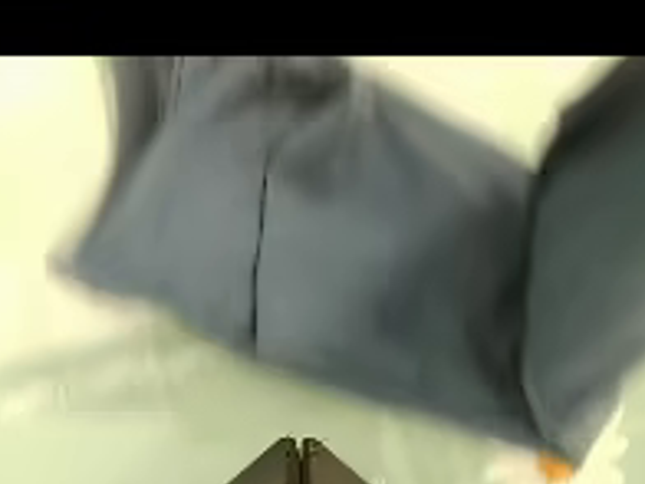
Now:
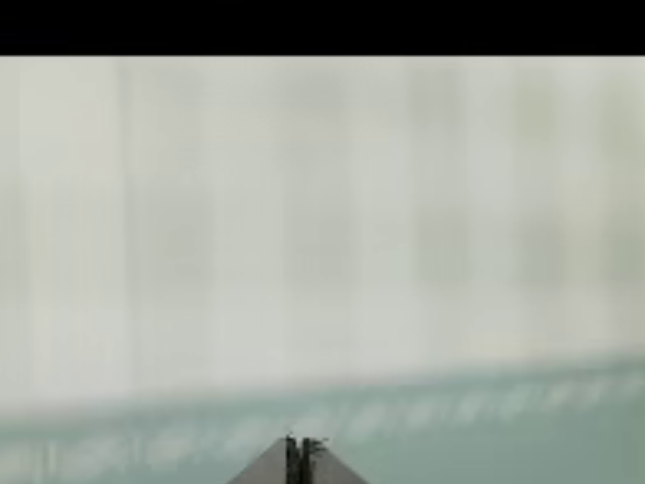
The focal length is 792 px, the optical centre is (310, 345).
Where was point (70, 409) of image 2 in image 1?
[80, 341]
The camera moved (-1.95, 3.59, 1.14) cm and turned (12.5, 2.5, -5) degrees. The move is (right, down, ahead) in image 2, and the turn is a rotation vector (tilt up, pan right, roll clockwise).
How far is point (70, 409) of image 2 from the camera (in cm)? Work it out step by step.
Same point in image 1: (80, 341)
Lens distortion: small
Without the rotation = (80, 341) rotated by (-12.5, -2.5, 5) degrees = (30, 495)
Parallax in y = 495 - 409 = 86 px
Pixels from centre = 495 - 345 = 150 px
Depth = (focal length · move down - pixels from centre · move ahead) / parallax = (792 · 3.59 - 150 · 1.14) / 86 = (2843.28 - 171) / 86 = 2672.28 / 86 = 31.1 cm
